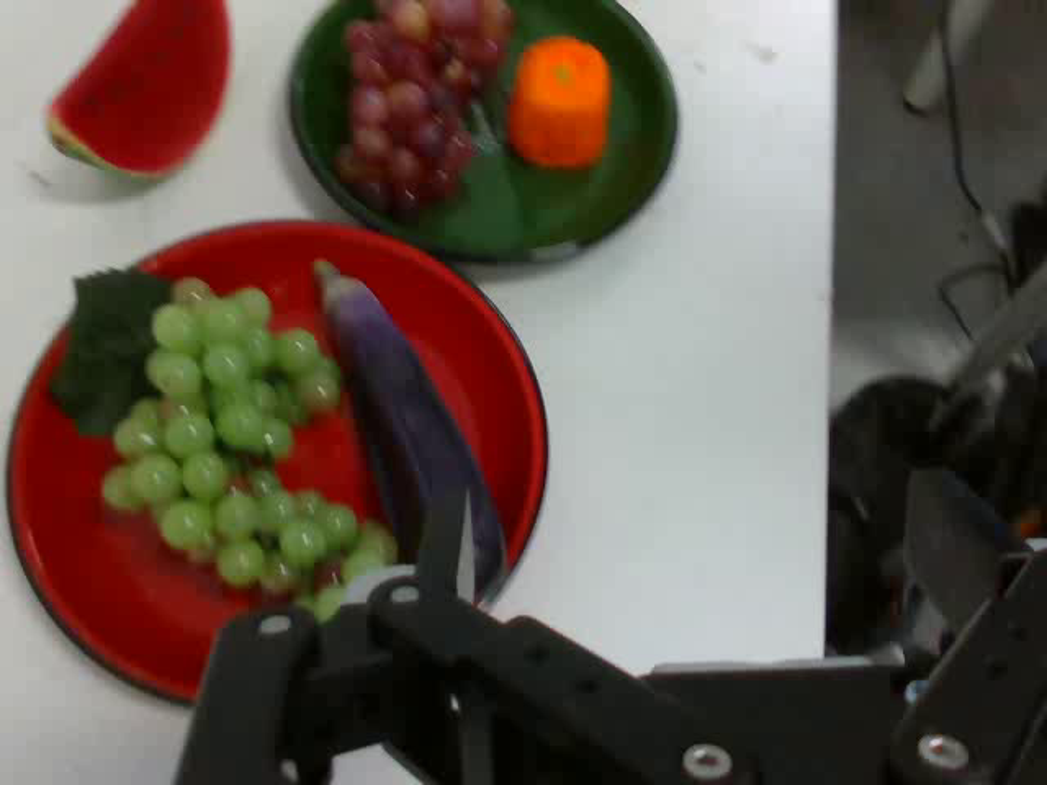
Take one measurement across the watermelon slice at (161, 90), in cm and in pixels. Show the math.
Physical span: about 7.5 cm
Endpoints: (104, 44), (208, 129)
Span in pixels = sqrt((208 - 104)^2 + (129 - 44)^2) = 134 px
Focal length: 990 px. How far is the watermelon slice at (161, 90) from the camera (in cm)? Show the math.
Distance = focal length * physical span / span in pixels = 990 * 7.5 / 134 = 55.4 cm
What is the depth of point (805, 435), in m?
0.53
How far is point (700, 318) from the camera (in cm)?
55.5
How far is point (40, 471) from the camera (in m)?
0.45
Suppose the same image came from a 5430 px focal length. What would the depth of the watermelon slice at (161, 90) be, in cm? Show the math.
Distance = focal length * physical span / span in pixels = 5430 * 7.5 / 134 = 303.9 cm
